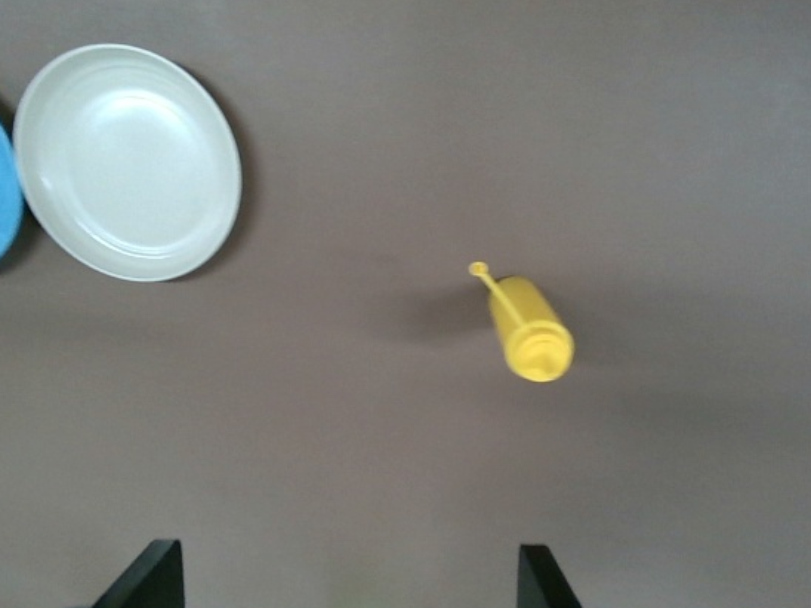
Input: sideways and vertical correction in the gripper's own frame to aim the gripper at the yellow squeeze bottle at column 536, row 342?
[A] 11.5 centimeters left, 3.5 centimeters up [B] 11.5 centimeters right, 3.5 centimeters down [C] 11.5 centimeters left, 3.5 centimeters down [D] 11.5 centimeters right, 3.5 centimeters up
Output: [D]
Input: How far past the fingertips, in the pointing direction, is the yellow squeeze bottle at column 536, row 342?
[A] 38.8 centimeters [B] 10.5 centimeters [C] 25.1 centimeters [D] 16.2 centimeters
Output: [C]
